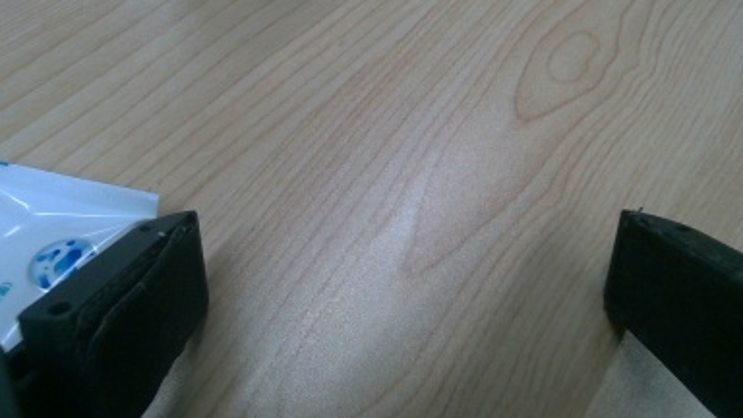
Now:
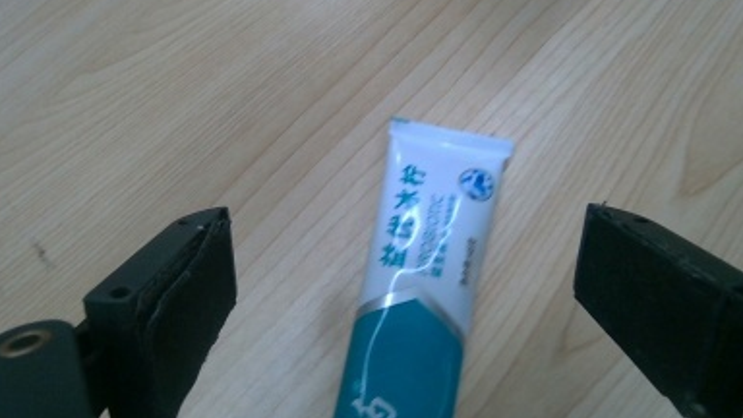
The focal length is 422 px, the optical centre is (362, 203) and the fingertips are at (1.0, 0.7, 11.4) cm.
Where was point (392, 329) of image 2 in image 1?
out of view
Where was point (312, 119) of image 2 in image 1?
out of view
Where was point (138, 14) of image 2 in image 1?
out of view
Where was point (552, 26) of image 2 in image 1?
[275, 43]
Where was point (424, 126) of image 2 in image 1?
[31, 171]
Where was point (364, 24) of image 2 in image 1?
[29, 33]
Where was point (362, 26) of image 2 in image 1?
[26, 35]
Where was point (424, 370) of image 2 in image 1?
out of view
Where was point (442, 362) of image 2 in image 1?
out of view
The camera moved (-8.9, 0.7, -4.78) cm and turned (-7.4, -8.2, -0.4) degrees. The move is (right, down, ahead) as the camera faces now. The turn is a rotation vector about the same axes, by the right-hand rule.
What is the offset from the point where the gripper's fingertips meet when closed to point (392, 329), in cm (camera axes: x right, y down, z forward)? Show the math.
In image 1: out of view, so can't triangulate
Estimated depth ≈ 12.7 cm
Right of the camera = (x - centre x) * depth / focal length = (392 - 362) * 12.7 / 422 = 0.9 cm
Down from the camera = (y - centre y) * depth / focal length = (329 - 203) * 12.7 / 422 = 3.8 cm
From the fingertips = (right, down, depth) - fingertips = (0.9, 3.8, 12.7) - (1.0, 0.7, 11.4) = (-0.1, 3.1, 1.3) cm
Between the fingers? no
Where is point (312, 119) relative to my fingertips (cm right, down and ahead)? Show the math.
In image 1: out of view, so can't triangulate
Estimated depth ≈ 17.7 cm
Right of the camera = (x - centre x) * depth / focal length = (312 - 362) * 17.7 / 422 = -2.1 cm
Down from the camera = (y - centre y) * depth / focal length = (119 - 203) * 17.7 / 422 = -3.5 cm
From the fingertips = (right, down, depth) - fingertips = (-2.1, -3.5, 17.7) - (1.0, 0.7, 11.4) = (-3.1, -4.2, 6.3) cm
Between the fingers? no
